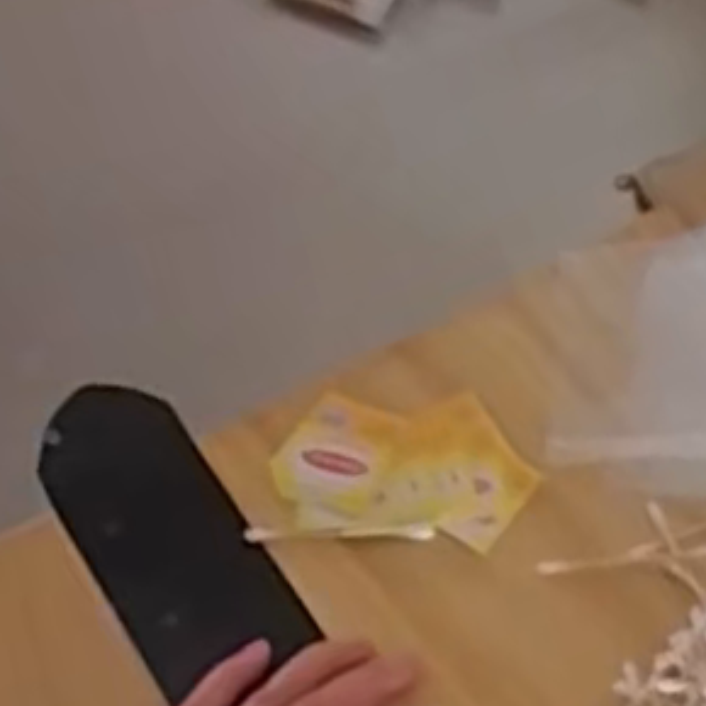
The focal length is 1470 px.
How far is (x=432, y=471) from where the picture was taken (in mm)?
585

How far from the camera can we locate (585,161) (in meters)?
0.815

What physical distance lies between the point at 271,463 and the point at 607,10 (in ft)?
1.159

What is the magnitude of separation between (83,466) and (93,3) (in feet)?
1.350

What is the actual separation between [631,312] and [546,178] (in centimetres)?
24.2

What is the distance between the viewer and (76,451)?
0.621 meters

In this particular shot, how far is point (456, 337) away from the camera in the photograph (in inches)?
24.58

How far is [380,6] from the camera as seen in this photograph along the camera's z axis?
831 mm

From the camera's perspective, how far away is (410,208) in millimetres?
906

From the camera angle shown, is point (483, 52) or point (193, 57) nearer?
point (483, 52)

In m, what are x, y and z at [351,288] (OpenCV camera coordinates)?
(0.000, -0.042, 0.974)

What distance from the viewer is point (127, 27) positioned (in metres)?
0.938

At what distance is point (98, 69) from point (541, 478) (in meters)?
0.525

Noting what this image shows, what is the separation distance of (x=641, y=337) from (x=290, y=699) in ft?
0.664

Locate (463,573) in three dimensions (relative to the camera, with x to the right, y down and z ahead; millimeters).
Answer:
(42, 84, 562)

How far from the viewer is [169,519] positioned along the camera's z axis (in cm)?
59.2

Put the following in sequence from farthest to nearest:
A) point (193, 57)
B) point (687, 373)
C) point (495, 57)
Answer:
point (193, 57), point (495, 57), point (687, 373)

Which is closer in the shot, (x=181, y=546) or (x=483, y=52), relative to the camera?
(x=181, y=546)

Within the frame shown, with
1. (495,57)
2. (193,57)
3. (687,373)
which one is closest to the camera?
(687,373)

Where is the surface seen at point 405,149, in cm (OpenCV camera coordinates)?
(3.1, -11.9, 86.3)

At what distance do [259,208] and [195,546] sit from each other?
1.315 feet

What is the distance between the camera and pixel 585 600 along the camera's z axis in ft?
1.811

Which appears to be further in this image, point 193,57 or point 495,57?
point 193,57
